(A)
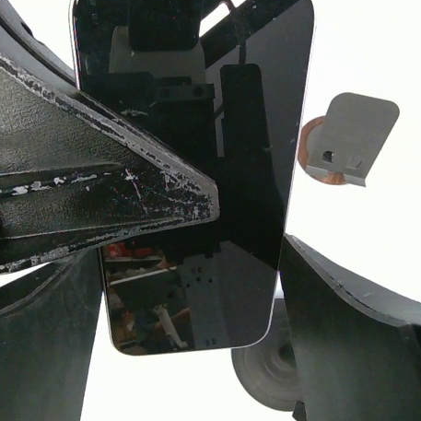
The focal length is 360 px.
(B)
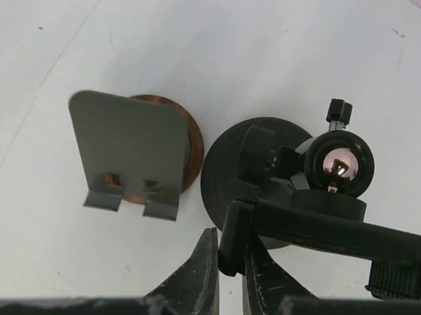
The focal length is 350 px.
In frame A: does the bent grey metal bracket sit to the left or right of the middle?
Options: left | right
right
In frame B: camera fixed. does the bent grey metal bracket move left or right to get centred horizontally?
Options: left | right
right
